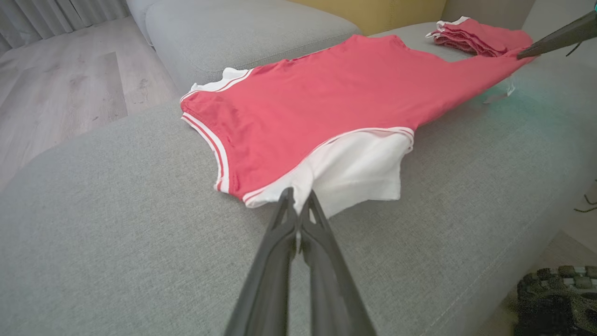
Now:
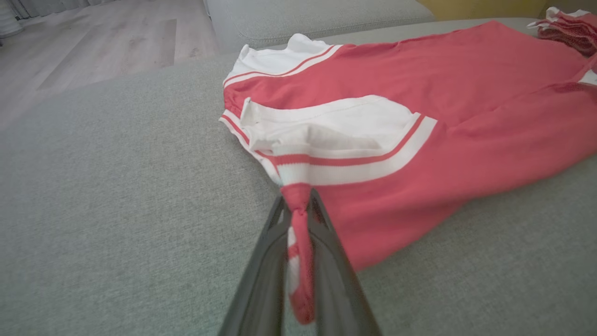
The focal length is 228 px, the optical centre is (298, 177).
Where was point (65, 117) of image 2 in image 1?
[72, 172]
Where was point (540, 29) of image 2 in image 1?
[435, 37]
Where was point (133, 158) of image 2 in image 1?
[156, 193]
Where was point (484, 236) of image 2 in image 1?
[406, 194]
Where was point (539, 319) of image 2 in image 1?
[445, 234]
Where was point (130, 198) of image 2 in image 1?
[167, 221]
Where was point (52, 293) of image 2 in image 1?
[132, 298]
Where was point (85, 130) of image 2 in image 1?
[99, 179]
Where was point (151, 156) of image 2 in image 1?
[170, 188]
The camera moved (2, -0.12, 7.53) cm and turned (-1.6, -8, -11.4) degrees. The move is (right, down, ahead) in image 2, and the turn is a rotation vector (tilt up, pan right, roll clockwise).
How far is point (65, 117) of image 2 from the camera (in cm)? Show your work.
Match in image 1: (72, 172)
Lens distortion: too large to triangulate
Depth ≈ 24.6 cm
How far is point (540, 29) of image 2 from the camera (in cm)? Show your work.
Match in image 1: (435, 37)
Lens distortion: too large to triangulate
Depth ≈ 32.0 cm
